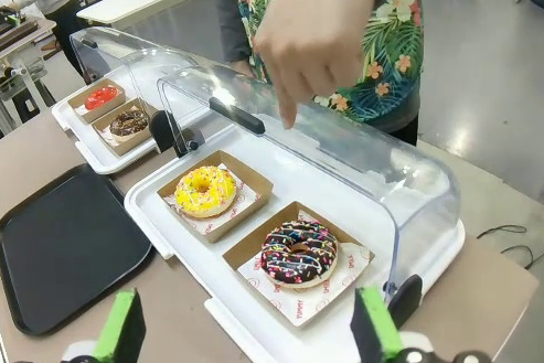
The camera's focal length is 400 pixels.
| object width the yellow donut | 9.2 centimetres |
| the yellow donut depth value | 58.9 centimetres |
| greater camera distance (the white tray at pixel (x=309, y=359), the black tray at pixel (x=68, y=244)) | the black tray |
